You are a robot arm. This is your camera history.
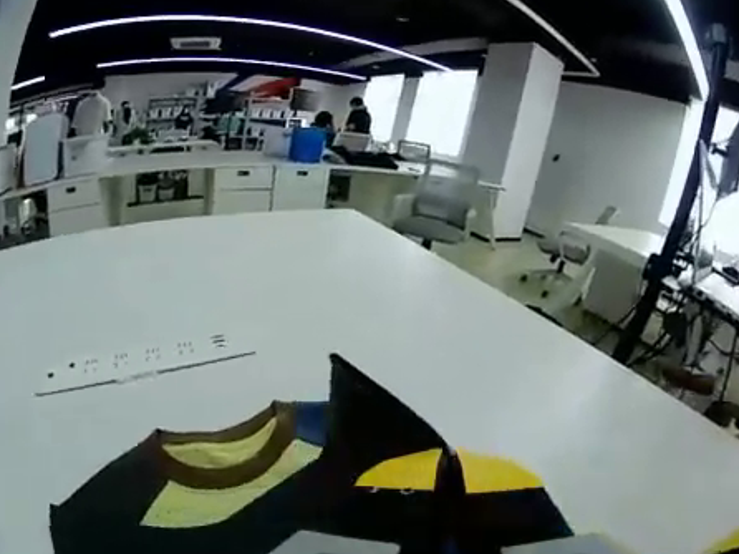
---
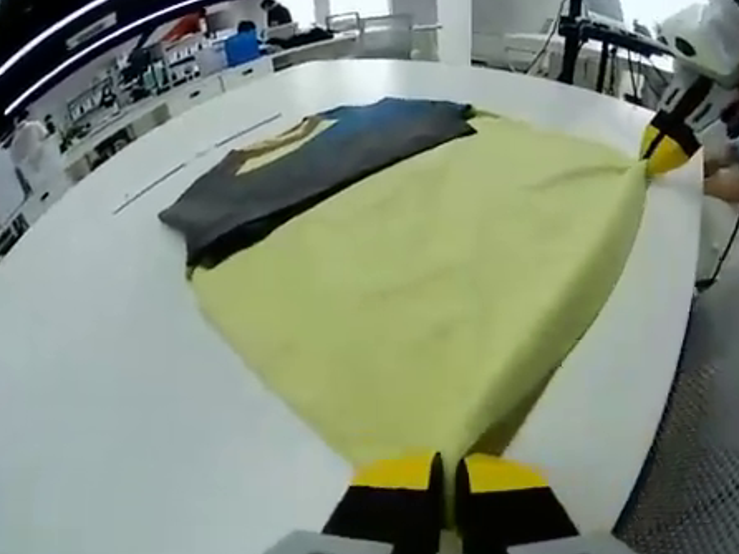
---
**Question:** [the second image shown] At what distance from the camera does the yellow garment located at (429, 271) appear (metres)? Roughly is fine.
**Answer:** 0.2

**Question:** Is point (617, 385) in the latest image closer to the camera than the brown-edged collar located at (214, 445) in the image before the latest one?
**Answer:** yes

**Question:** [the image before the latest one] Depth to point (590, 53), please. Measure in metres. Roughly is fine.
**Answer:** 3.2

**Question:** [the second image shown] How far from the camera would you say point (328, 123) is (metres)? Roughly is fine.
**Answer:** 0.4

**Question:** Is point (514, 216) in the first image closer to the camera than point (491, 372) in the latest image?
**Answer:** no

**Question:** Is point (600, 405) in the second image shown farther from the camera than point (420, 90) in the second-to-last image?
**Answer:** no

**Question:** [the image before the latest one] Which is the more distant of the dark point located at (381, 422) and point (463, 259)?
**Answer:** point (463, 259)

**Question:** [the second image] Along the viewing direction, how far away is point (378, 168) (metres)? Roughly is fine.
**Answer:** 0.3

